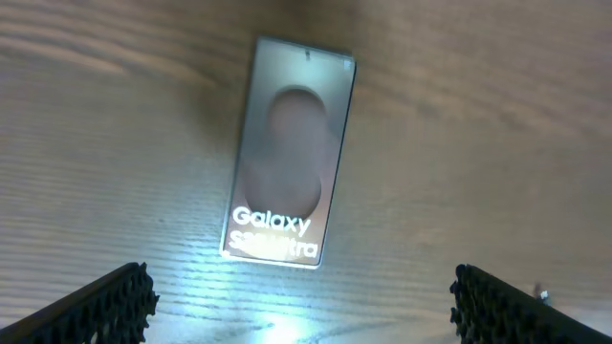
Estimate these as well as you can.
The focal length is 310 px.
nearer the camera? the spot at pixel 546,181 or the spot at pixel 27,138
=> The spot at pixel 27,138.
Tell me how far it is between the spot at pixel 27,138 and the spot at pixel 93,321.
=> About 20 centimetres.
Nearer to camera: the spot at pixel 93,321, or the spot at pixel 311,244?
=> The spot at pixel 93,321.
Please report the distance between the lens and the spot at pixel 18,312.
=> About 21 centimetres.
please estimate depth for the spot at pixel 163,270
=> About 23 centimetres.
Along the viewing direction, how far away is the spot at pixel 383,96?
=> About 25 centimetres.
